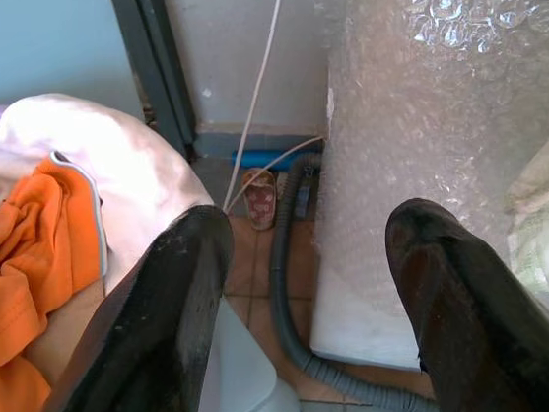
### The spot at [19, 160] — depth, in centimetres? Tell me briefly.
That's 30.8 centimetres.

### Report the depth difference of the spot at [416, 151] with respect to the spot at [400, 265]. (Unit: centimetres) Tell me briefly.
11.0 centimetres.

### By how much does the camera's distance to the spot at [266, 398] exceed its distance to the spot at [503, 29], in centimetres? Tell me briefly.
The spot at [266, 398] sits 31.7 centimetres further back.

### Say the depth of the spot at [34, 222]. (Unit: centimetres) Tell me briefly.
28.1 centimetres or so.

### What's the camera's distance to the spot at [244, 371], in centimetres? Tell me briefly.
Roughly 47.6 centimetres.

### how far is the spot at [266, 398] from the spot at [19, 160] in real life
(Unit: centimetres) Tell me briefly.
They're about 35.9 centimetres apart.

